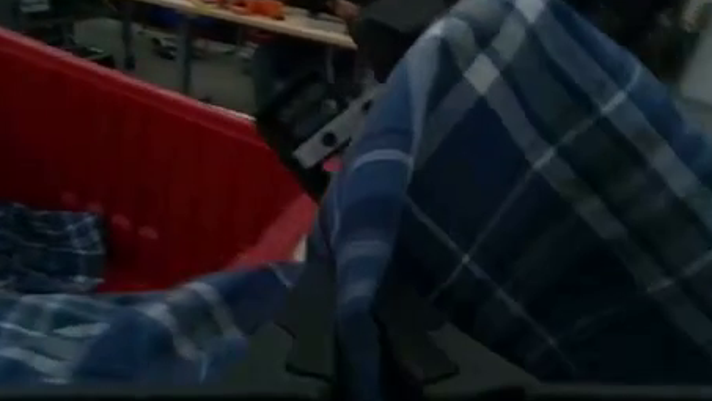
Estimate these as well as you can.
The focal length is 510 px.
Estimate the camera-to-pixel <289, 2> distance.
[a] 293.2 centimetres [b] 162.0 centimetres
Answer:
a
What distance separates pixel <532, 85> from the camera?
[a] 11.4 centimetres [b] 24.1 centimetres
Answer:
a
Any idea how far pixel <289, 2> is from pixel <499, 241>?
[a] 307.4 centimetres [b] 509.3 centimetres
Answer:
a
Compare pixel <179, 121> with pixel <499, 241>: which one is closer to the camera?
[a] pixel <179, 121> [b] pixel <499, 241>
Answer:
b
